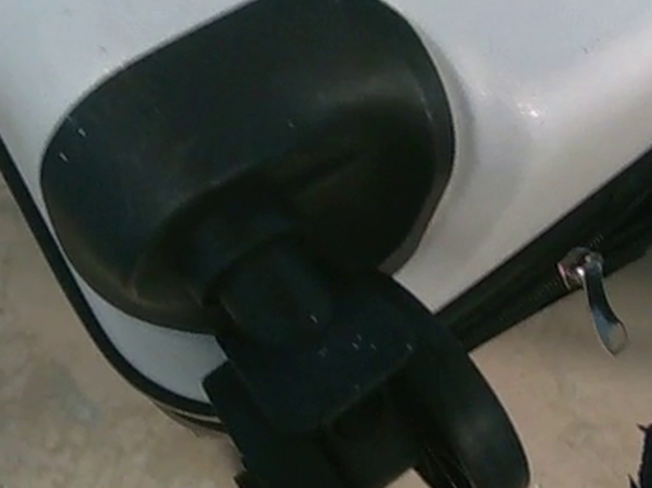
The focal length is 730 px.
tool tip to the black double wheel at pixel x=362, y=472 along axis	3 cm.
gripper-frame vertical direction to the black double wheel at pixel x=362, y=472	Down.
